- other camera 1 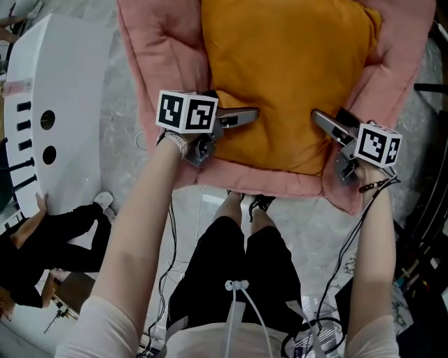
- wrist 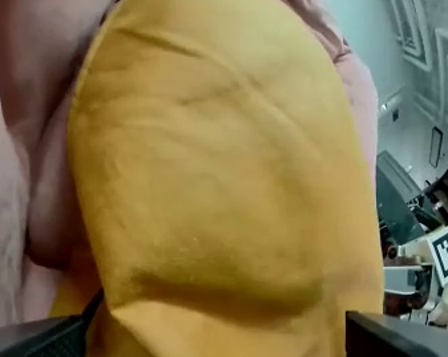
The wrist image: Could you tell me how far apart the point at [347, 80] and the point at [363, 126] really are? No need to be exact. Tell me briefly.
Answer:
Roughly 10 cm.
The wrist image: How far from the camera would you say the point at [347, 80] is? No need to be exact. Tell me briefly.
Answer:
Approximately 37 cm.
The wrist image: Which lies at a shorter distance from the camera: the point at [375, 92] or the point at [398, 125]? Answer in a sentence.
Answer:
The point at [375, 92] is closer to the camera.
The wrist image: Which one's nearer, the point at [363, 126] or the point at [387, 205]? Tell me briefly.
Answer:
The point at [363, 126].
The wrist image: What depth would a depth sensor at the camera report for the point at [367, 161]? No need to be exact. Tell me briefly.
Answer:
Roughly 35 cm from the viewpoint.
